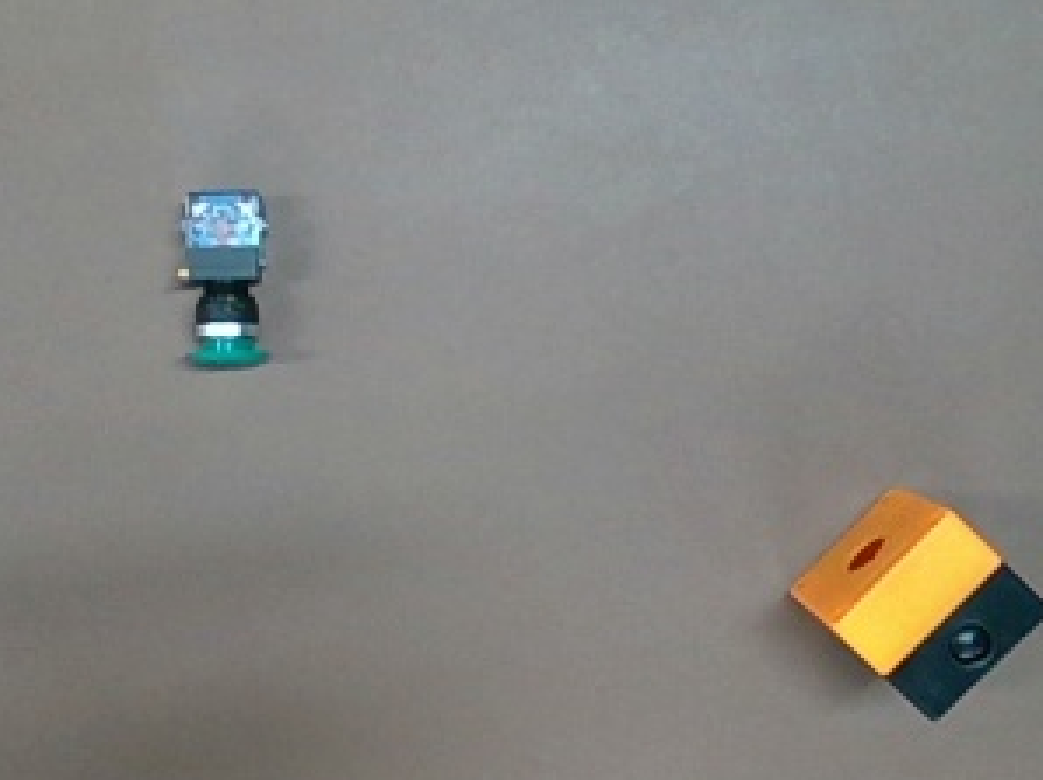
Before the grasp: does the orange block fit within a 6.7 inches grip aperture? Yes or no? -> yes
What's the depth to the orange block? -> 23.0 inches
